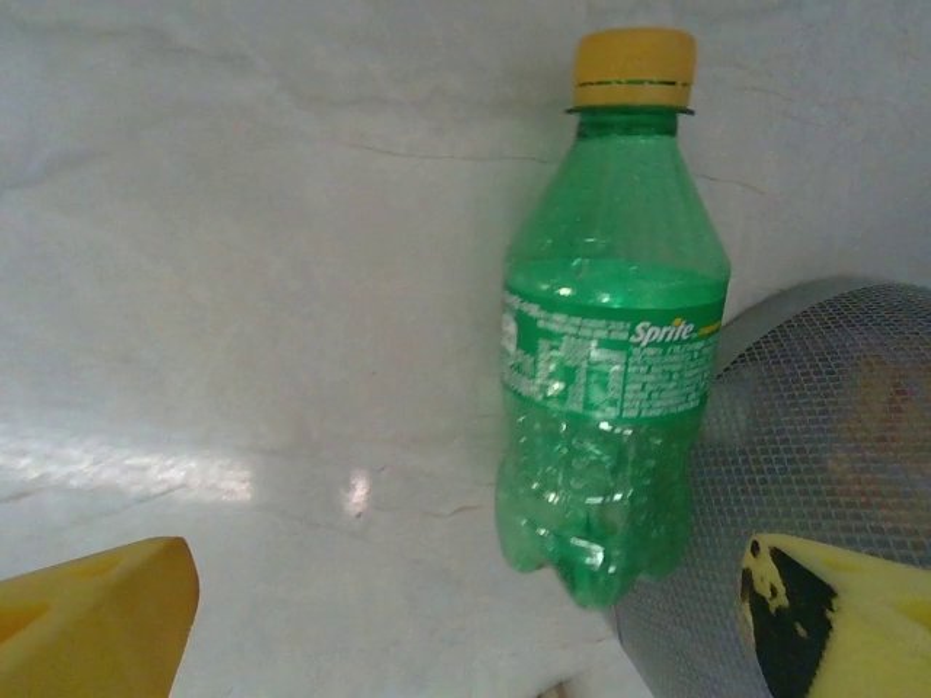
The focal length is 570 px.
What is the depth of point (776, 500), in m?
0.174
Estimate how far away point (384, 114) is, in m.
0.159
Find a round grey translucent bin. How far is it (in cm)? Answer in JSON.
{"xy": [812, 450], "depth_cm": 17.5}
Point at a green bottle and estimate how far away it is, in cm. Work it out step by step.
Location: (618, 269)
Endpoints: (567, 587), (655, 29)
Span in the image = sqrt((655 - 567)^2 + (587 - 29)^2) = 565 px
True span ≈ 15.1 cm
Depth = focal length * true span / span in the image = 570 * 15.1 / 565 = 15.2 cm
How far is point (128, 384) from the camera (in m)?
0.161
